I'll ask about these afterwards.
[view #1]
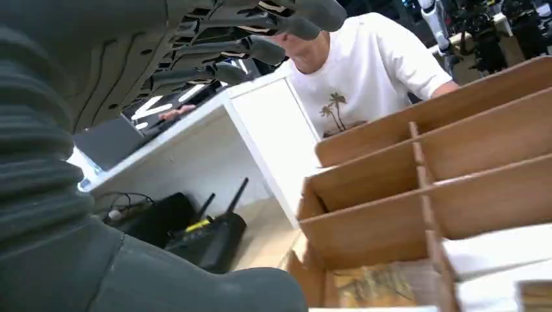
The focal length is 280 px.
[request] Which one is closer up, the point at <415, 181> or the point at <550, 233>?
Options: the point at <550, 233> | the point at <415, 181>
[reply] the point at <550, 233>
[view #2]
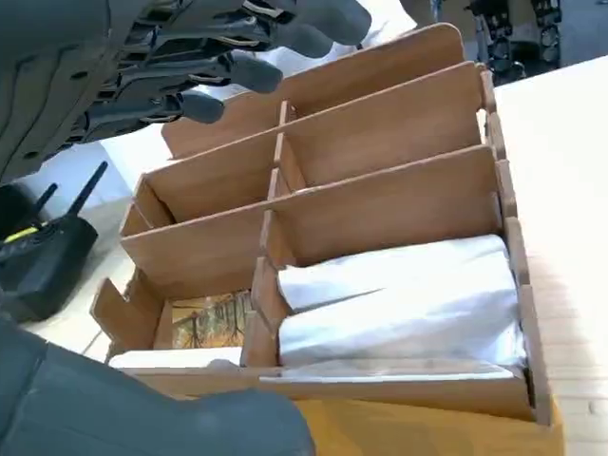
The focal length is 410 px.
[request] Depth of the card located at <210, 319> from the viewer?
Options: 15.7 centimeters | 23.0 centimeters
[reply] 23.0 centimeters
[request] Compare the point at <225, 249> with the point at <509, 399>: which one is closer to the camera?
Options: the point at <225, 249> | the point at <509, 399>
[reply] the point at <509, 399>
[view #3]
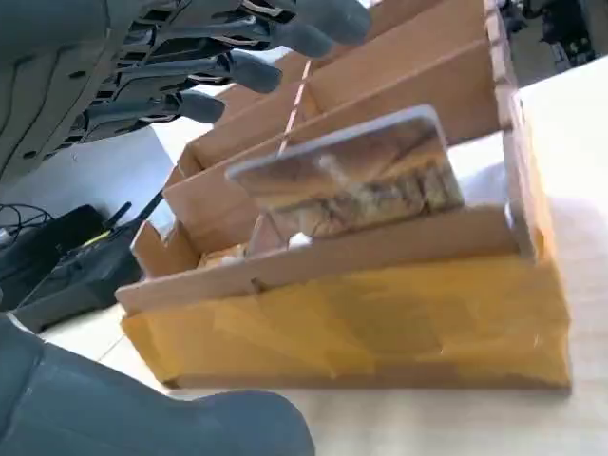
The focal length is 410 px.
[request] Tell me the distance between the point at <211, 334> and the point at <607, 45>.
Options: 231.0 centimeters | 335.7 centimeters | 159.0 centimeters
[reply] 231.0 centimeters
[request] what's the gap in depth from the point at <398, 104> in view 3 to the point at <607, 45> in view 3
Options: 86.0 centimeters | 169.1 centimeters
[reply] 169.1 centimeters
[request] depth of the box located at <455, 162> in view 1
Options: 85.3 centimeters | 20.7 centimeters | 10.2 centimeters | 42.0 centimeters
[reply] 20.7 centimeters
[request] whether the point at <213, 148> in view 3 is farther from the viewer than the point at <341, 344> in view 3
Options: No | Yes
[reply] Yes
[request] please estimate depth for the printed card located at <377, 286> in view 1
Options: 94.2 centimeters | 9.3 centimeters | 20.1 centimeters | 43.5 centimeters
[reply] 20.1 centimeters
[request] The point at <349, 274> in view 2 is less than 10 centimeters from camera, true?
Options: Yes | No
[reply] No
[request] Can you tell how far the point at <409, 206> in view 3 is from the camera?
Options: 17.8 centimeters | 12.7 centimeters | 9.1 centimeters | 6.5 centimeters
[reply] 12.7 centimeters
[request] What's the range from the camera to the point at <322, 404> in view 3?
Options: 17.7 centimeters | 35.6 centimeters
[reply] 17.7 centimeters
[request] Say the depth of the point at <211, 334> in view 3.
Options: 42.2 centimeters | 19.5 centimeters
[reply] 19.5 centimeters
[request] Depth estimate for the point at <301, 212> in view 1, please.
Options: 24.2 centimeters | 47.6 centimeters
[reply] 24.2 centimeters
